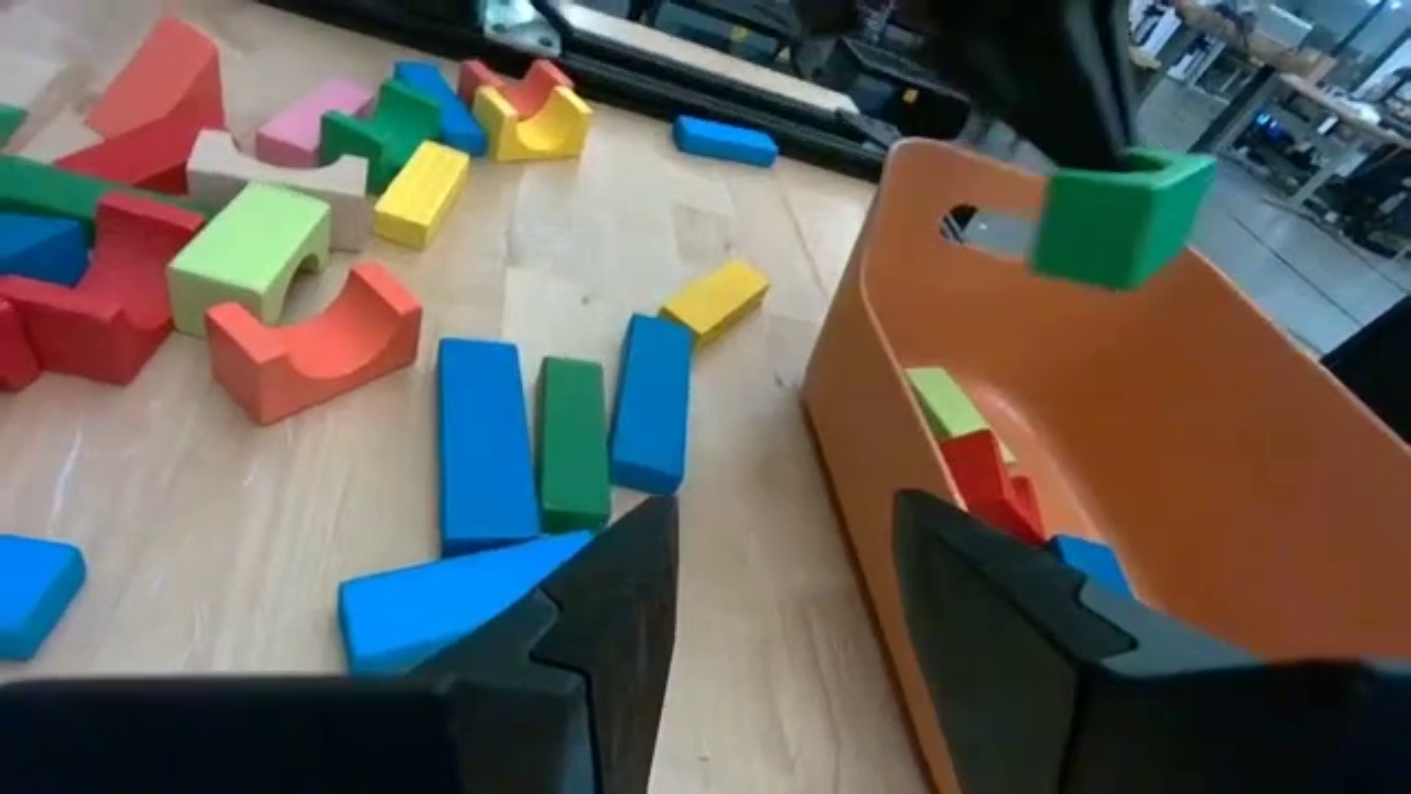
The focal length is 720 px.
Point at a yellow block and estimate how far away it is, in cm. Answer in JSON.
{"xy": [419, 197], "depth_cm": 32.0}
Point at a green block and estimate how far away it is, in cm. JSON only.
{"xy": [1118, 217], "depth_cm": 19.5}
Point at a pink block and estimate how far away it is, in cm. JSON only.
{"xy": [287, 140], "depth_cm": 31.4}
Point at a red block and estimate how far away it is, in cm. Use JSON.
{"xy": [95, 323], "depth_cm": 20.5}
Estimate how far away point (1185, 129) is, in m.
3.531
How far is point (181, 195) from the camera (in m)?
0.289
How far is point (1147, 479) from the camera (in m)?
0.337
